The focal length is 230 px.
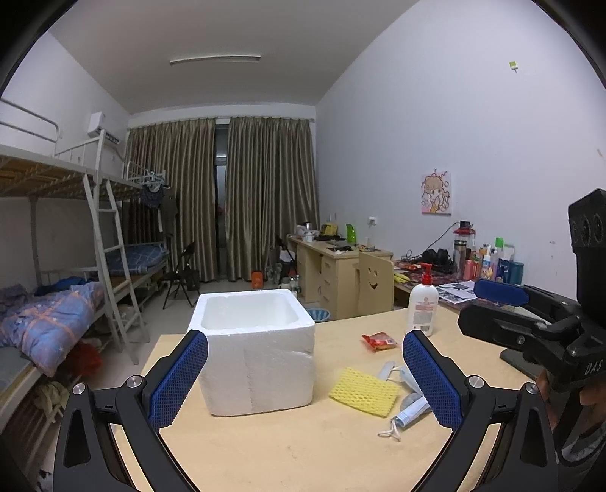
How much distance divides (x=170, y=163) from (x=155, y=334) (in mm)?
2651

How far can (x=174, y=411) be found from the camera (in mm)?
65

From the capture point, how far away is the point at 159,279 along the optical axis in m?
2.836

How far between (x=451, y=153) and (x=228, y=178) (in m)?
3.077

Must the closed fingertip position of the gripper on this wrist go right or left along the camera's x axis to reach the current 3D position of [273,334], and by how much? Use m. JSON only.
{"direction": "left", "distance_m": 0.040}

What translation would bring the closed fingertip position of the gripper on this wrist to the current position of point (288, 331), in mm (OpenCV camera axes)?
(-20, 55, 169)

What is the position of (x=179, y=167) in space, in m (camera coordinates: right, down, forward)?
(-1.966, -1.509, 3.071)

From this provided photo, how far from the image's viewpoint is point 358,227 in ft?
8.304

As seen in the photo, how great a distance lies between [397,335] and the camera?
22.51 inches

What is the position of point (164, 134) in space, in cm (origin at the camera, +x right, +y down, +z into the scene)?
(-228.8, -210.4, 287.5)

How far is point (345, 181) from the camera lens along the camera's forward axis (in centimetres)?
276.9

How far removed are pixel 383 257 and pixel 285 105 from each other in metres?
3.202

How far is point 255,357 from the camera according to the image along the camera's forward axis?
293 millimetres

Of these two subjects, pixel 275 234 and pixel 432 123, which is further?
pixel 275 234

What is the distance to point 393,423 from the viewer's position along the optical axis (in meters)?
0.275

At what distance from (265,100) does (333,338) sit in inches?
157.22

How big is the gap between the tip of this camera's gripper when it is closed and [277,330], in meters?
0.176

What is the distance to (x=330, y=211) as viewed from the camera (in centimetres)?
330.7

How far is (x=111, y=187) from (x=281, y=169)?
8.394 feet

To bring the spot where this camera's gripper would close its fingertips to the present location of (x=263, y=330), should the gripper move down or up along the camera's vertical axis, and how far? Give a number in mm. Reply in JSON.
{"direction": "down", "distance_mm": 52}

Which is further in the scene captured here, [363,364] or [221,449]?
[363,364]

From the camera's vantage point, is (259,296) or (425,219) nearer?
(259,296)

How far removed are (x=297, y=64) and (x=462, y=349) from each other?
3.359 m

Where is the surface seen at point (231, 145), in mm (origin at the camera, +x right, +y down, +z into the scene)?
(-1150, -1869, 3228)

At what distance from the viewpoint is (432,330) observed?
0.576 metres

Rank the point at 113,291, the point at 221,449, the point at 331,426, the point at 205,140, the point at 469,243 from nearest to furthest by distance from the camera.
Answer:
the point at 221,449 < the point at 331,426 < the point at 469,243 < the point at 113,291 < the point at 205,140

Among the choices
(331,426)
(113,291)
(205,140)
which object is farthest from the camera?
(205,140)
